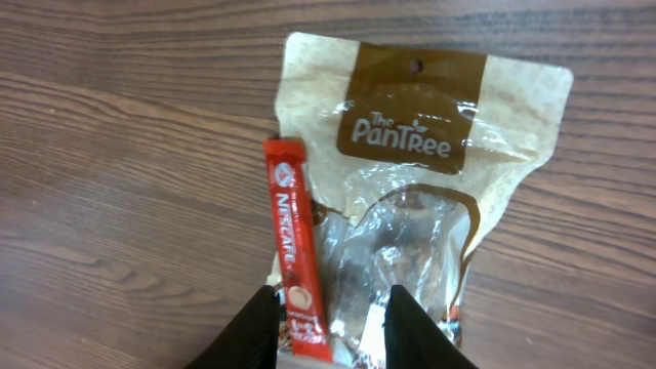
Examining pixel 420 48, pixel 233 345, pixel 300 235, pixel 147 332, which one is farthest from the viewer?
pixel 147 332

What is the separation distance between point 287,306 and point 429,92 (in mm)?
169

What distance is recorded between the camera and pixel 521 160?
0.579ft

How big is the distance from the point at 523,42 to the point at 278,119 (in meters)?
0.15

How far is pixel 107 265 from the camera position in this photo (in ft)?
1.04

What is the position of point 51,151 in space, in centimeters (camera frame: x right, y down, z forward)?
(-23.6, -2.9, 28.0)

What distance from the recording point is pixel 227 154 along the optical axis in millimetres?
239

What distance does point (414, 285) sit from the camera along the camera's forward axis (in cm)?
21.2

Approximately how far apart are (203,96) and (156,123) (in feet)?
0.15

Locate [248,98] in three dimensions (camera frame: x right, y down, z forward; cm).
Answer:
(-5.3, -5.7, 22.0)

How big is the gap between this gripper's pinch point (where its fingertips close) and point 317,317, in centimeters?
14.1

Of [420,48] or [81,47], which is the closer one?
[420,48]

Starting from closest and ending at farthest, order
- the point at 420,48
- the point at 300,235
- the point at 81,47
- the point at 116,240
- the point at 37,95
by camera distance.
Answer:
the point at 420,48
the point at 300,235
the point at 81,47
the point at 37,95
the point at 116,240

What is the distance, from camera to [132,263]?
12.05 inches

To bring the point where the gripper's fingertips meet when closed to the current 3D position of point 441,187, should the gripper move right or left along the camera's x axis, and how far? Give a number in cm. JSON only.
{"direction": "right", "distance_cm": 6.2}

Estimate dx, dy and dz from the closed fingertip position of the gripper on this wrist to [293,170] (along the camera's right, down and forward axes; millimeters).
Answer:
(-21, -43, 108)

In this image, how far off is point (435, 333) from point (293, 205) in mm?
150

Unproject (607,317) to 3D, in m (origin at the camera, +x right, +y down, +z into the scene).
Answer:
(0.180, 0.085, 0.213)

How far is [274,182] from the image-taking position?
0.21 m

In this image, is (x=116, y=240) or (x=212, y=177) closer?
(x=212, y=177)

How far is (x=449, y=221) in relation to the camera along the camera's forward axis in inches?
7.71

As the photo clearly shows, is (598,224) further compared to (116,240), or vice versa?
(116,240)

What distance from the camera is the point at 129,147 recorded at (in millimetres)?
258

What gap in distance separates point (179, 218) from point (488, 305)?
0.801 feet

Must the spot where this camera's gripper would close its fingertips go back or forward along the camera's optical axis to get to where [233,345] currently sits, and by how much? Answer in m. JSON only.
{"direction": "back", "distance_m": 0.033}

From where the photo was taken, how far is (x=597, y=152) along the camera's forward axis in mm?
181

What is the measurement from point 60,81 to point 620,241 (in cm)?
39.7
